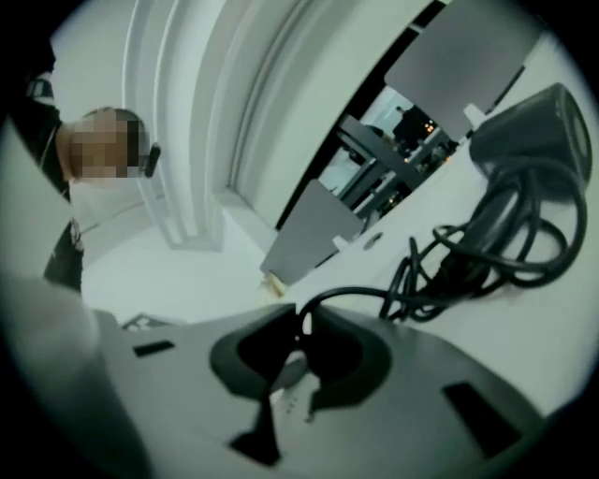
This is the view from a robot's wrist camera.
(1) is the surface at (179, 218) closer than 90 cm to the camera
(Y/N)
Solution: N
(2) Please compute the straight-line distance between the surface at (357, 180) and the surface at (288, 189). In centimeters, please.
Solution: 43.1 cm
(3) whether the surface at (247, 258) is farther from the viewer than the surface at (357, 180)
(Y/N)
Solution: Y
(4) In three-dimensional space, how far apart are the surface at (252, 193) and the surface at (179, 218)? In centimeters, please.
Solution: 90.7 cm
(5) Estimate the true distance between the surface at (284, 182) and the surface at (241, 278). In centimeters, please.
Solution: 127.7 cm
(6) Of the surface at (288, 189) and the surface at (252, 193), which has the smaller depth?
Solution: the surface at (288, 189)
